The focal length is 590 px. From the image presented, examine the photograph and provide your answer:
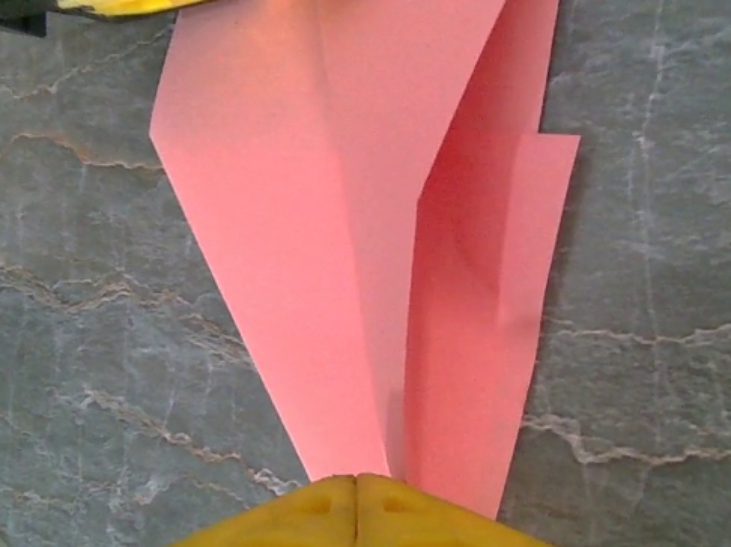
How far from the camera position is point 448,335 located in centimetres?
10.7

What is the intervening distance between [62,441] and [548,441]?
5.06 inches

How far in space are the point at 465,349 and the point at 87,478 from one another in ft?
0.36

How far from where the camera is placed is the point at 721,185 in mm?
90

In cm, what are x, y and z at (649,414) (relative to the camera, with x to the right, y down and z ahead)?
(4.4, 2.2, 9.1)

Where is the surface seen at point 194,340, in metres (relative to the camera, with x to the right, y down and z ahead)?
(-0.040, 0.016, 0.138)

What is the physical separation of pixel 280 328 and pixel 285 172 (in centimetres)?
3.4

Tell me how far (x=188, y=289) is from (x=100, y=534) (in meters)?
0.07

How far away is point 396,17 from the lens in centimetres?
11.6

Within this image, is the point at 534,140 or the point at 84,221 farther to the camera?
the point at 84,221

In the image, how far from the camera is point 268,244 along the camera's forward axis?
13.0 centimetres

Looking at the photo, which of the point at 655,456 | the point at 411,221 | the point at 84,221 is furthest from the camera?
the point at 84,221

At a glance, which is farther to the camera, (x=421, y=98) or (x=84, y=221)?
(x=84, y=221)

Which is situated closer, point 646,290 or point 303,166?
point 646,290

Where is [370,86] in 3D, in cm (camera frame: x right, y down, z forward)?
(0.1, -3.8, 11.9)

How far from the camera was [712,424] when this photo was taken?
8.7 cm

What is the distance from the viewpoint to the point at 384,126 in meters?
0.12

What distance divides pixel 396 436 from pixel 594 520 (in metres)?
0.04

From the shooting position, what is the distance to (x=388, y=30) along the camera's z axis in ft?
0.39

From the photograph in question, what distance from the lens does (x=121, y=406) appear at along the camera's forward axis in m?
0.15

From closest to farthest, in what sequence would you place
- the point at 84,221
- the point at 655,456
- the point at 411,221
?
the point at 655,456, the point at 411,221, the point at 84,221

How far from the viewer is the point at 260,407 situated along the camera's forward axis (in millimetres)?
127

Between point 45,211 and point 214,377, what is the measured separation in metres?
0.08
